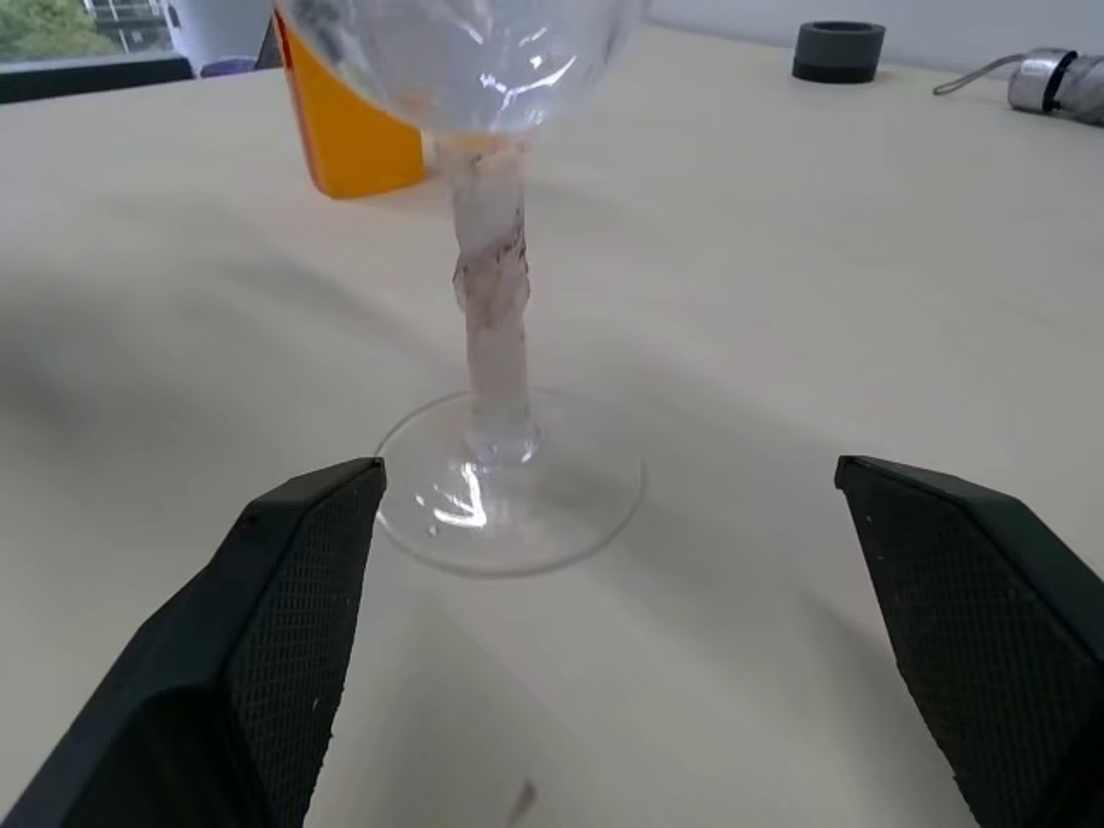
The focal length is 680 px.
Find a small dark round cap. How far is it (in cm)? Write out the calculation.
Position in the image: (837, 50)
Edge pixels: (796, 49), (879, 55)
Span in pixels = sqrt((879 - 796)^2 + (55 - 49)^2) = 83 px
Actual span ≈ 6.4 cm
Distance = focal length * actual span / span in pixels = 680 * 6.4 / 83 = 52.4 cm
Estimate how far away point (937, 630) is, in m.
0.077
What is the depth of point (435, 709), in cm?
11.9
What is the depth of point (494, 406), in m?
0.167
